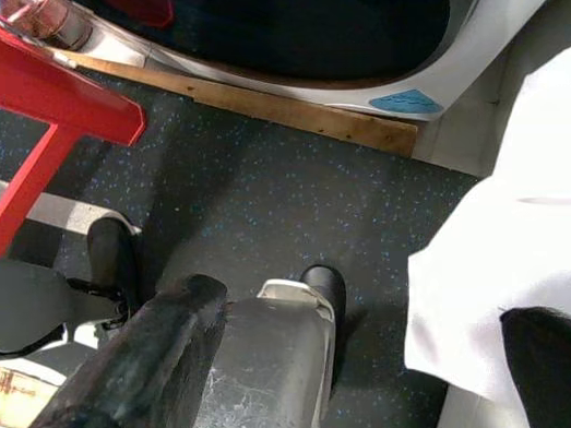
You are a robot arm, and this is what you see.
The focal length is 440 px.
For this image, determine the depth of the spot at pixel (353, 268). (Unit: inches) 24.6 in
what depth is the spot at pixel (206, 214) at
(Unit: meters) 0.659 m
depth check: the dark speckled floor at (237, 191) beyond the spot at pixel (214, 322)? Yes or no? yes
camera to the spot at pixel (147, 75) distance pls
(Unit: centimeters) 74.2 cm
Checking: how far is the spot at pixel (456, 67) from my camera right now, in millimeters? 465 mm
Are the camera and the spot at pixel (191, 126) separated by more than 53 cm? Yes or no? yes
